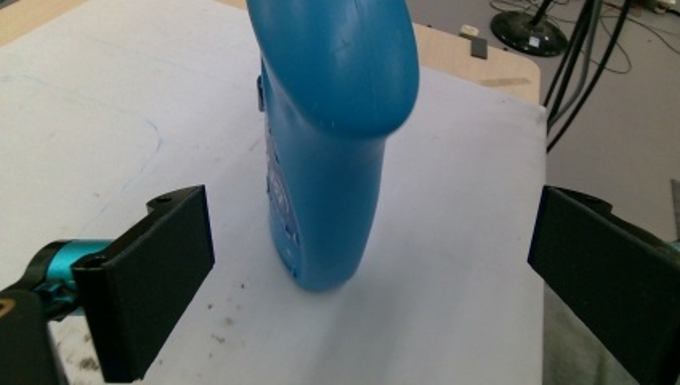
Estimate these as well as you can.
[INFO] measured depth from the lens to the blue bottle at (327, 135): 10.8cm
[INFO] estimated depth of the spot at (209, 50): 35.3cm
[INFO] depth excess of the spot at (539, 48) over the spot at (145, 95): 120.1cm
